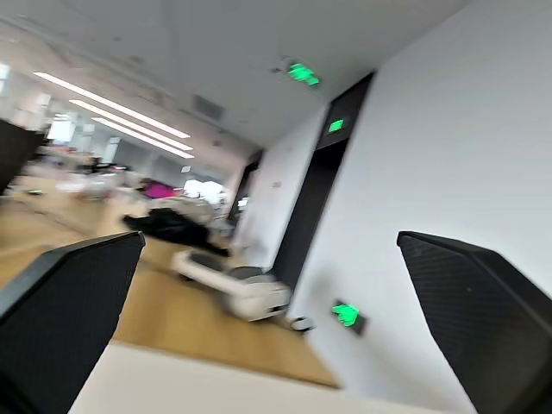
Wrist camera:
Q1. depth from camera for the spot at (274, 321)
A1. 61.7 centimetres from the camera.

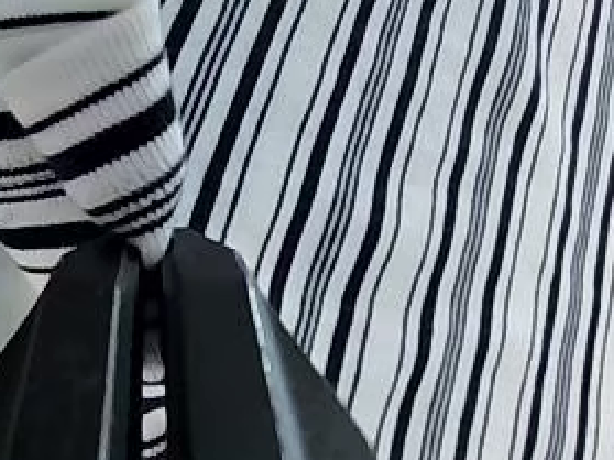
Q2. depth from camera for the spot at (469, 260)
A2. 17.7 centimetres from the camera.

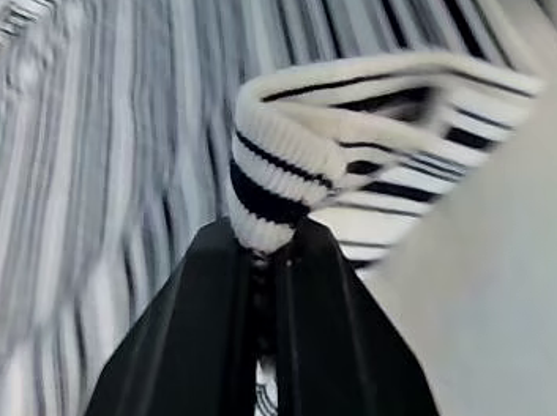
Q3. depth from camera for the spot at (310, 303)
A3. 6.6 centimetres from the camera.

